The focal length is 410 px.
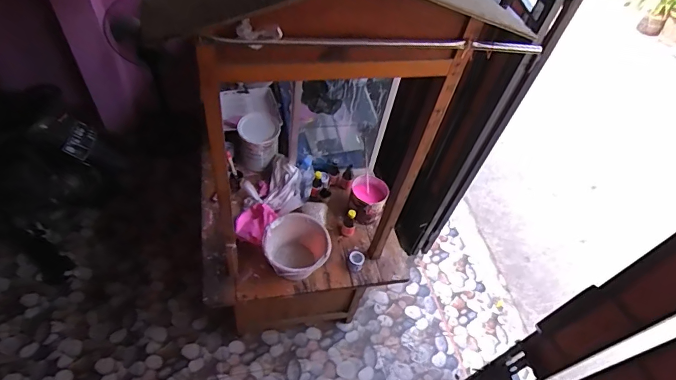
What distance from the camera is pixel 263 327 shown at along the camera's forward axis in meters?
2.145

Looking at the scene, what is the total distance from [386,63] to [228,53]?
14.52 inches

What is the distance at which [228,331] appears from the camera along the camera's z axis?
2.141 meters

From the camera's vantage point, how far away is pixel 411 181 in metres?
1.284

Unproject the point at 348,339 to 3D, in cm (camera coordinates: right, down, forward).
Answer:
(5.4, 78.4, 217.1)

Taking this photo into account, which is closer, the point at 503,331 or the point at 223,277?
the point at 223,277

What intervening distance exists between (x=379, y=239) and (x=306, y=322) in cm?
84.1

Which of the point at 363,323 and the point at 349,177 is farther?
the point at 363,323

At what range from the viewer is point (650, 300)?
1.119 metres

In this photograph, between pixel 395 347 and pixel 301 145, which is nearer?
pixel 301 145

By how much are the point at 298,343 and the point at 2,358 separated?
1.457 m

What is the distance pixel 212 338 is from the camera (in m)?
2.136

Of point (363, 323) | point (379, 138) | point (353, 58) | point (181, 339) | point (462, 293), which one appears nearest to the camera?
point (353, 58)

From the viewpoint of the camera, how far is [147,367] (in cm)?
201.8

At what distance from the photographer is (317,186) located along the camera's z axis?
69.38 inches

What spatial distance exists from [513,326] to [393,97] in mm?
1673

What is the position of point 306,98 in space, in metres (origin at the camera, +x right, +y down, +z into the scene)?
(-0.120, -0.348, 1.552)

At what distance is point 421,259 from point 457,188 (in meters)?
0.716

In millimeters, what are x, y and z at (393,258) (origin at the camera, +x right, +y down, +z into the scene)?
(225, 283, 1703)

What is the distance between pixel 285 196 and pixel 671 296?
4.211ft

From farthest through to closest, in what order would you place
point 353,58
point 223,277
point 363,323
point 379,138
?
point 363,323 → point 379,138 → point 223,277 → point 353,58

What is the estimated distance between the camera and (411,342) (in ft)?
7.341

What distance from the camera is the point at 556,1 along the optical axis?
4.325 ft
